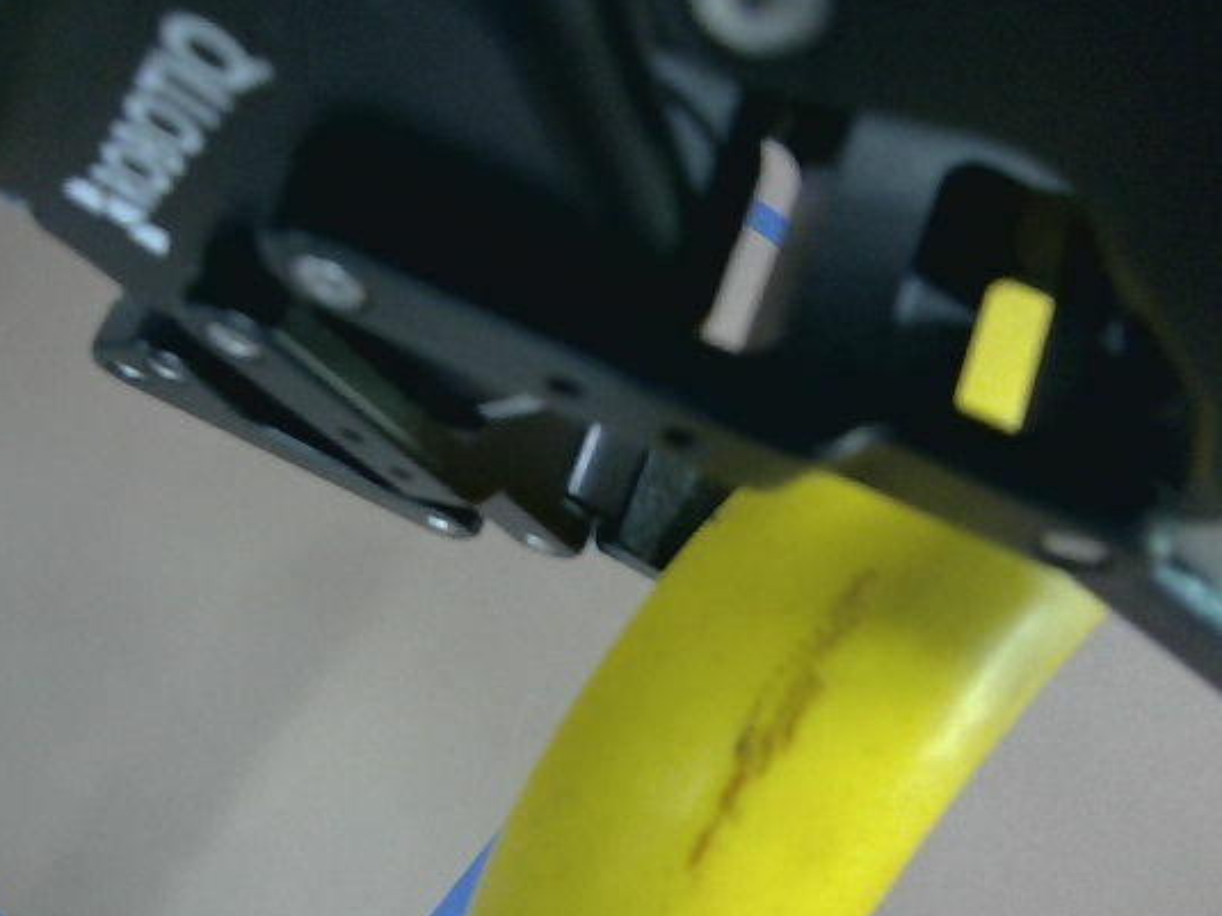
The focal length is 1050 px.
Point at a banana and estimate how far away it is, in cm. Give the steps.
Position in the image: (766, 823)
Opposite edges: (583, 690), (878, 906)
Apparent span = √((878 − 583)² + (906 − 690)²) = 366 px
Physical span ≈ 3.9 cm
Depth = focal length × physical span / apparent span = 1050 × 3.9 / 366 = 11.2 cm
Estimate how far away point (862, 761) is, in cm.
10.6
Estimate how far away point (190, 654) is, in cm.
41.0
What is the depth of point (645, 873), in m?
0.108
